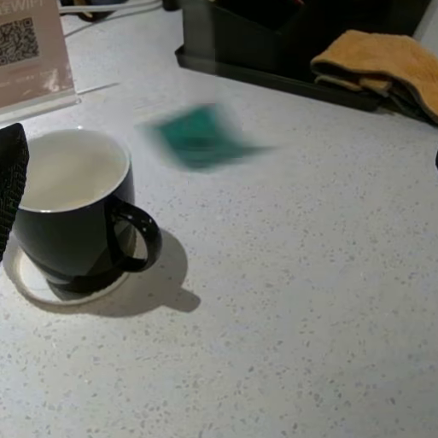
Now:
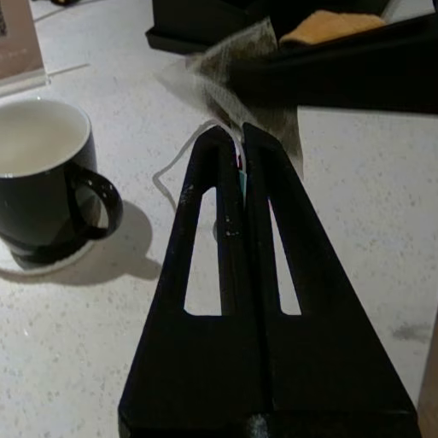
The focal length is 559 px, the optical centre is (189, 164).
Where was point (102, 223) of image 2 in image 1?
[139, 254]
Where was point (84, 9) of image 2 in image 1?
[111, 25]
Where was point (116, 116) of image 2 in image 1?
[147, 138]
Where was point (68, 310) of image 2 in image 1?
[105, 342]
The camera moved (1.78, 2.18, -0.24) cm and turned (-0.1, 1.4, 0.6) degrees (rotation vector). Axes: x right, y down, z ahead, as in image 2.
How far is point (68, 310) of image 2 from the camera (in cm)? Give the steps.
Match in image 1: (105, 342)
Lens distortion: small
Corrected for the turn = (105, 342) rotated by (0.1, -1.4, -0.6) degrees = (93, 343)
Shift in y = 343 - 310 = 33 px
Pixels from centre = 343 - 164 = 179 px
Depth = (focal length * move down - pixels from centre * move ahead) / shift = (559 * 2.18 - 179 * (-0.24)) / 33 = (1218.62 - (-42.96)) / 33 = 1261.58 / 33 = 38.2 cm
